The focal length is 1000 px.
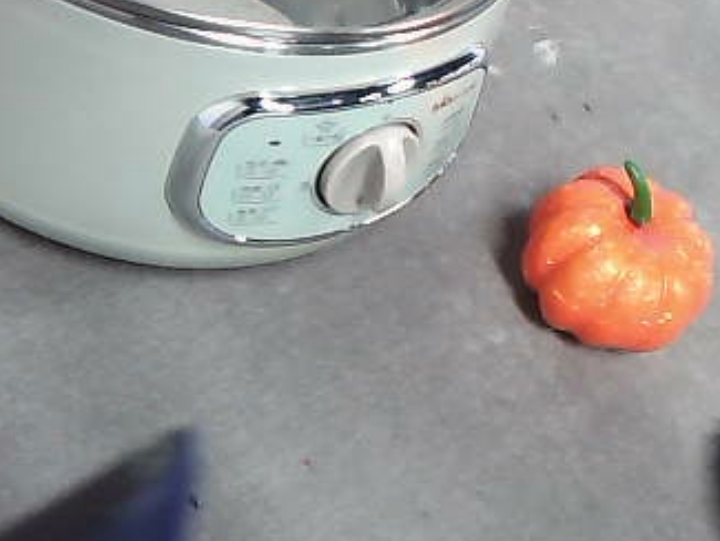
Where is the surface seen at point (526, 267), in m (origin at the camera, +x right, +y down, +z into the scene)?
(0.073, -0.001, 0.436)

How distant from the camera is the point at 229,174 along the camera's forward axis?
0.337 meters

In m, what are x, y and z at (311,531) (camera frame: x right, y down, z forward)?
(-0.017, 0.092, 0.363)

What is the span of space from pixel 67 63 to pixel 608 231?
0.226 m

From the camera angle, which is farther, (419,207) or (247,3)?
(247,3)

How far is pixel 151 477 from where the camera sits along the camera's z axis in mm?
117

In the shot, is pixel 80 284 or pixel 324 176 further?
pixel 80 284

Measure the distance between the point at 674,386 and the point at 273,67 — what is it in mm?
242

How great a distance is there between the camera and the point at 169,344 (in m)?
0.395

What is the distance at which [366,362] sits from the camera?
1.337ft

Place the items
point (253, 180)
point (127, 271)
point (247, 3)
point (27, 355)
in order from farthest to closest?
point (247, 3), point (127, 271), point (27, 355), point (253, 180)

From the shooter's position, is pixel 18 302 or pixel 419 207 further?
pixel 419 207

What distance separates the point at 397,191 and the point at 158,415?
12.0cm

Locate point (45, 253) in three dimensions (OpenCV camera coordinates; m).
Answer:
(-0.121, -0.007, 0.406)

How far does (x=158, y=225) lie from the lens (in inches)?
14.46

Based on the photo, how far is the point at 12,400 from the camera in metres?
0.369

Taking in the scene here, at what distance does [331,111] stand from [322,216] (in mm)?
57

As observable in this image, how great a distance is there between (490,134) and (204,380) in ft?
0.656

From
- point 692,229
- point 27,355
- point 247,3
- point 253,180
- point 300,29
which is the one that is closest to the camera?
point 300,29

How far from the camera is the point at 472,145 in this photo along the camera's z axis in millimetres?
494

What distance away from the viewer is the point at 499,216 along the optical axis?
471 mm

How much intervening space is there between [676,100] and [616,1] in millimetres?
80

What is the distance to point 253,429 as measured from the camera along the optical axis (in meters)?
0.381
